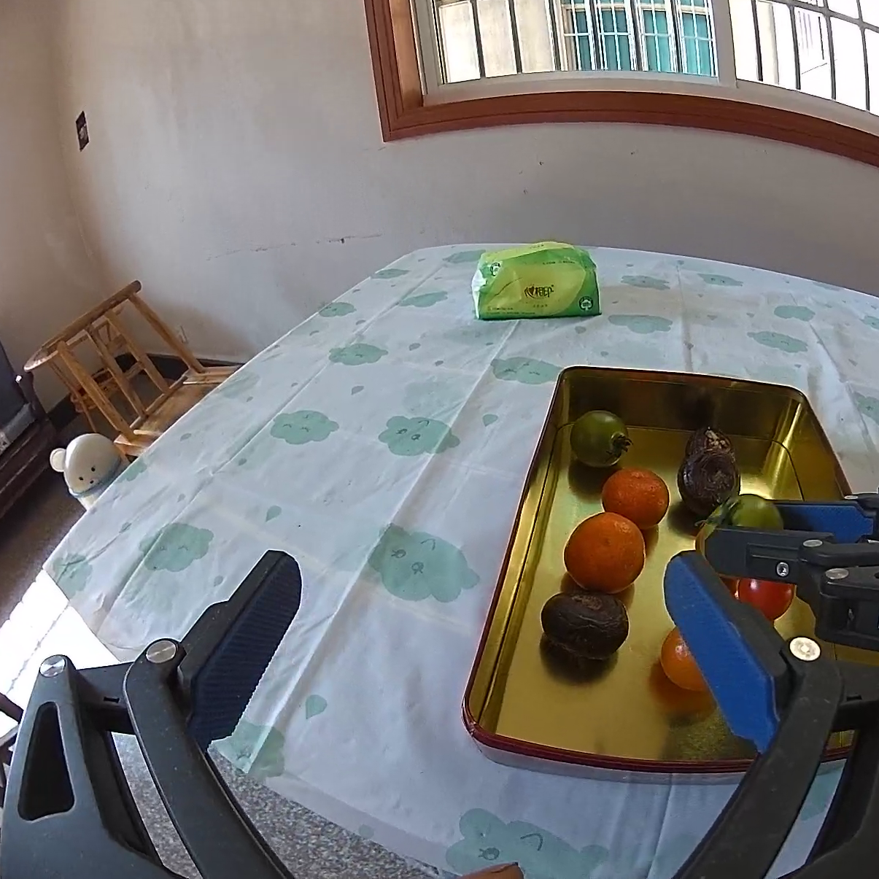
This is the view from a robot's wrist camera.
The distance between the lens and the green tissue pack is 0.454 metres.
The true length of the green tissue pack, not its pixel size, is 0.135 metres.
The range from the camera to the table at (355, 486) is 0.295 metres.
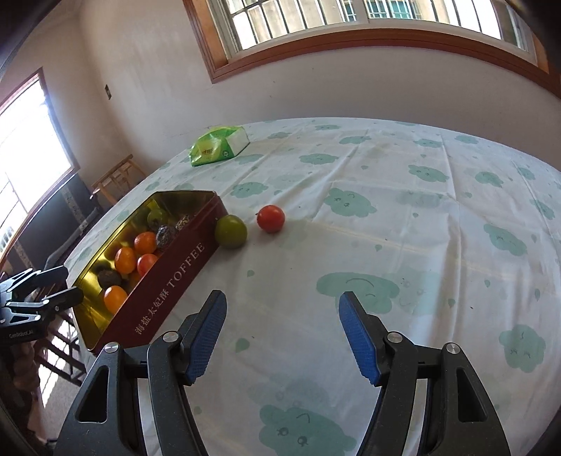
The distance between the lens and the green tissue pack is 0.442 metres.
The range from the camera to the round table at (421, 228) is 0.192 metres.
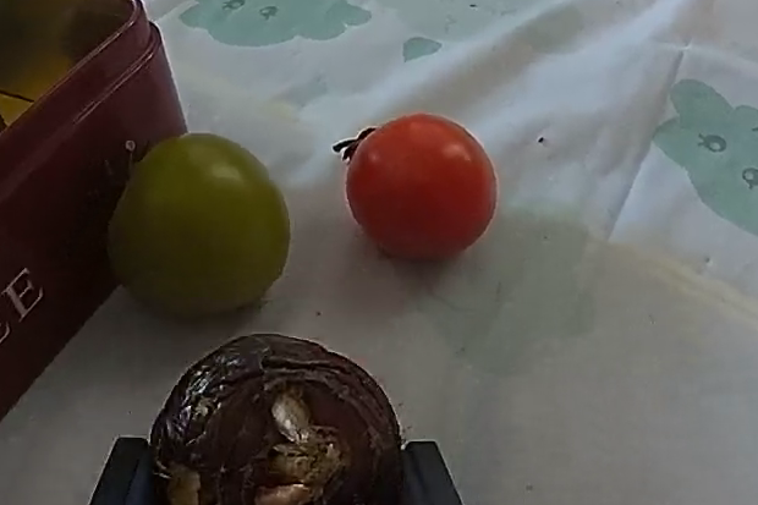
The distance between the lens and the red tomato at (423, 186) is 0.147 metres.
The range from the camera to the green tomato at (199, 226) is 0.139 metres.
